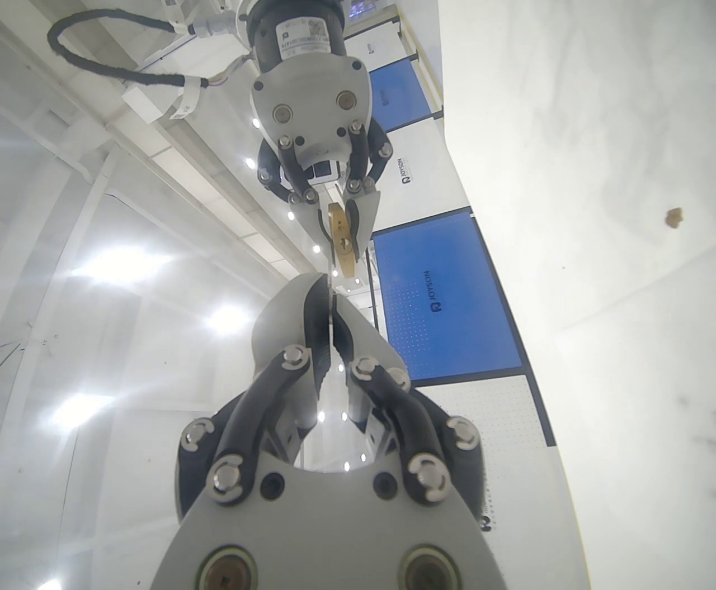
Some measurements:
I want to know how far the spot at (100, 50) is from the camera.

311.6 centimeters.

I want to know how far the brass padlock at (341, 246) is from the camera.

16.9 centimeters.

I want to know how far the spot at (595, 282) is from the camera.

22.7 centimeters.

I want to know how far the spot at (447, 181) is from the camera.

264.2 centimeters.

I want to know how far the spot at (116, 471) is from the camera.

339.2 centimeters.

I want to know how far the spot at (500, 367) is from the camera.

190.2 centimeters.

